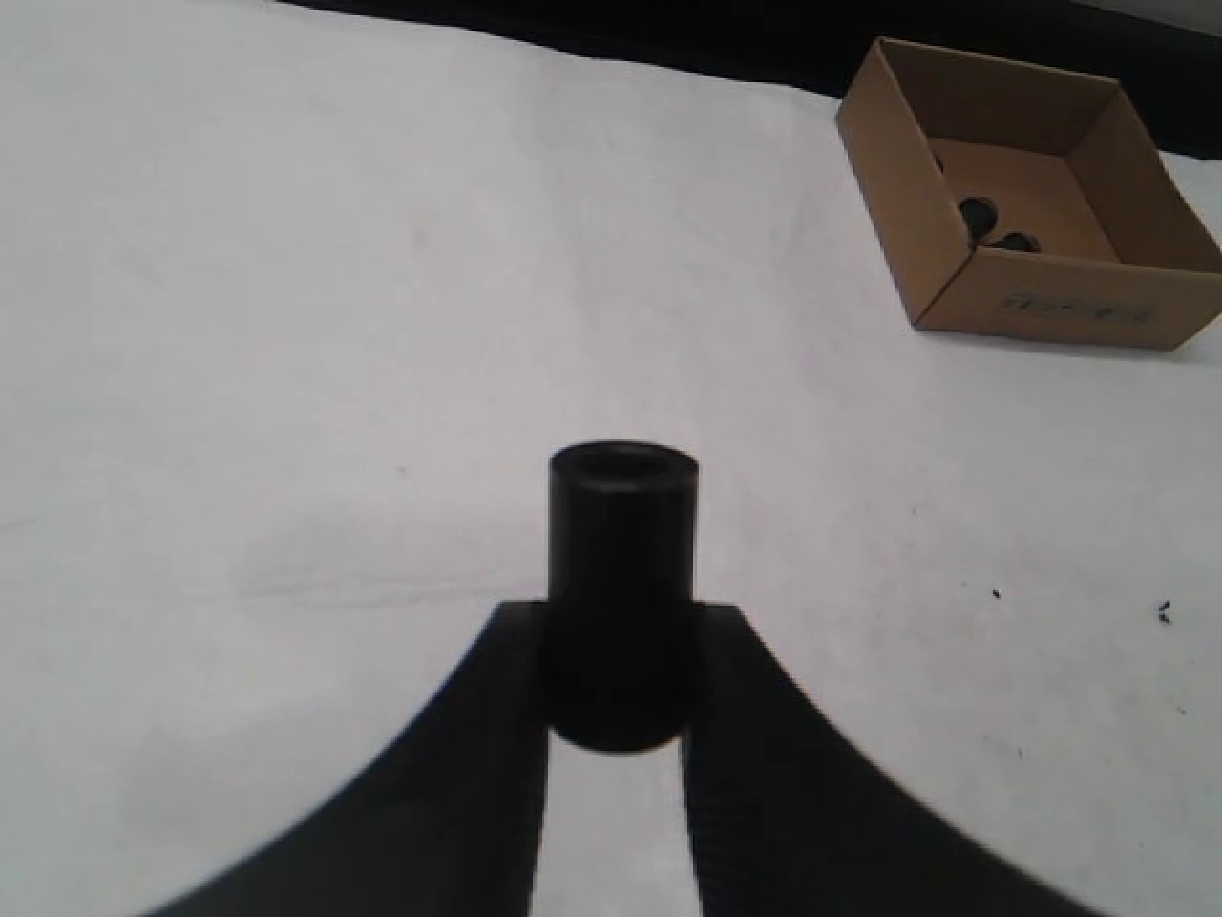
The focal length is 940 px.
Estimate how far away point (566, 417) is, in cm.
34.5
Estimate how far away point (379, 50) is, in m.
0.433
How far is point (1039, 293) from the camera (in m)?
0.409
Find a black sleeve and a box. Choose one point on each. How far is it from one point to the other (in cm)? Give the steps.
Black sleeve: pixel (619, 572), depth ≈ 10.8 cm
Box: pixel (1032, 304), depth ≈ 41.7 cm
Gap across the image ≈ 19.5 cm
Depth gap = 41.7 − 10.8 = 30.9 cm
Total distance = √(gap across the image² + depth gap²) = √(19.5² + 30.9²) = 36.5 cm
